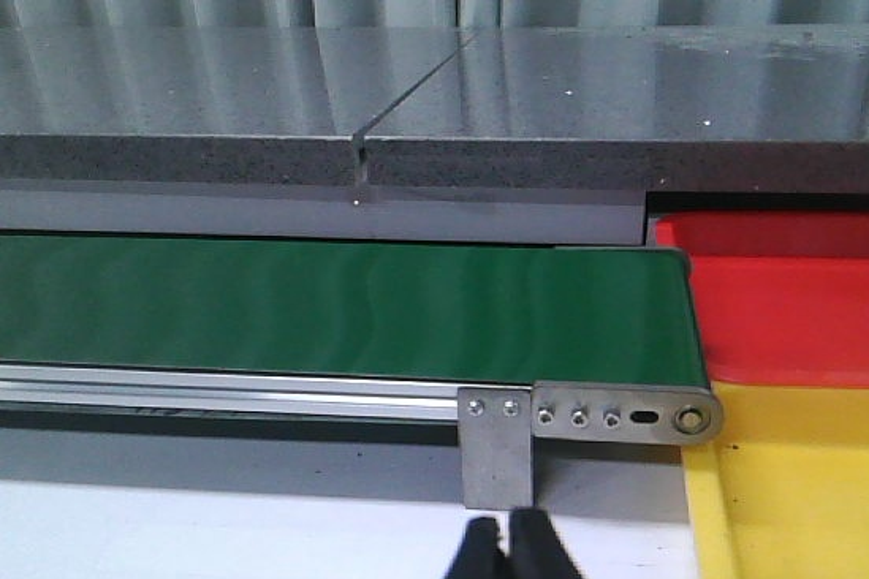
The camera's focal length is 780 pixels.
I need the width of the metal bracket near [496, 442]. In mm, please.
32 millimeters
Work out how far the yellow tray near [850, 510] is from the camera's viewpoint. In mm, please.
361 millimeters
